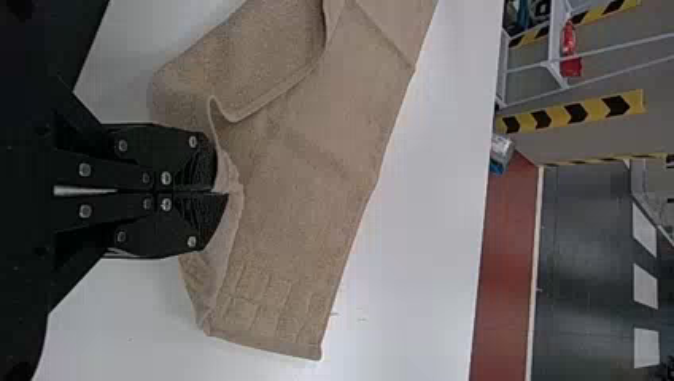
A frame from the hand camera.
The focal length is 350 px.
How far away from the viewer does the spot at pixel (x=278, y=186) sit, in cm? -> ~35.3 centimetres
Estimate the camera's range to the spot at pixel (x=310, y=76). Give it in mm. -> ~387 millimetres
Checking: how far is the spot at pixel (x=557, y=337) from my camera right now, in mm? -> ~2999 millimetres
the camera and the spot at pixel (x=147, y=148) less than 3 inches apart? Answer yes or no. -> no
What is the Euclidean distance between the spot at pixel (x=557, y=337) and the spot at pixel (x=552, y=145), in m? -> ~1.765 metres
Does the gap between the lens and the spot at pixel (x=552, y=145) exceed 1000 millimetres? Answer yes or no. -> yes
